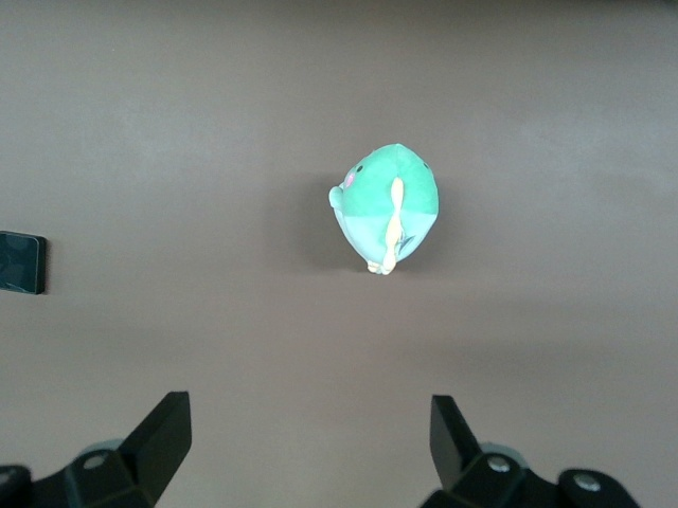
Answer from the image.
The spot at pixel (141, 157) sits 58 cm from the camera.
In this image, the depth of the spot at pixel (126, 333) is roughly 61 cm.
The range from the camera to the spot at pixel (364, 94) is 56 cm.
